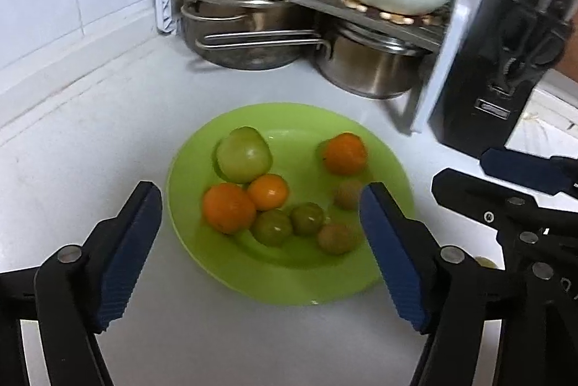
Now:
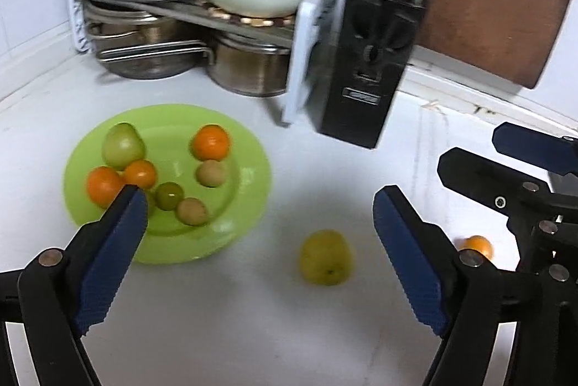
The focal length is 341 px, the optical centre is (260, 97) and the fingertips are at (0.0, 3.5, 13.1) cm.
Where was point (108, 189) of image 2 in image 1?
[236, 211]
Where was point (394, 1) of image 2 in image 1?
[547, 16]
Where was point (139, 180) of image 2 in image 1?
[268, 199]
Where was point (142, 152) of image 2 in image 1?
[269, 164]
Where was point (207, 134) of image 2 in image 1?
[344, 145]
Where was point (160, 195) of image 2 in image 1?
[296, 218]
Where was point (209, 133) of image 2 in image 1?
[346, 144]
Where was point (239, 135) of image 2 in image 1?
[371, 144]
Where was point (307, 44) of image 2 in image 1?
[455, 50]
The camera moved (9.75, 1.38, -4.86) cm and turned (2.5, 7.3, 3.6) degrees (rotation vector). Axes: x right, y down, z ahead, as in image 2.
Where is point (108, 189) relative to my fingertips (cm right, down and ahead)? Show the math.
In image 1: (236, 211)
Lens distortion: too large to triangulate
Estimated depth ≈ 28.4 cm
Right of the camera ≈ -14.0 cm
Down from the camera ≈ 8.5 cm
From the fingertips = (right, down, depth) - fingertips = (-14.0, 8.5, 28.4) - (0.0, 3.5, 13.1) = (-14.0, 5.0, 15.3) cm
Between the fingers? no
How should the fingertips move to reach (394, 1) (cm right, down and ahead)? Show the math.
In image 1: (547, 16)
Lens distortion: too large to triangulate
Estimated depth ≈ 30.8 cm
Right of the camera ≈ 13.1 cm
Down from the camera ≈ -9.4 cm
From the fingertips = (right, down, depth) - fingertips = (13.1, -9.4, 30.8) - (0.0, 3.5, 13.1) = (13.1, -12.9, 17.7) cm
Between the fingers? no
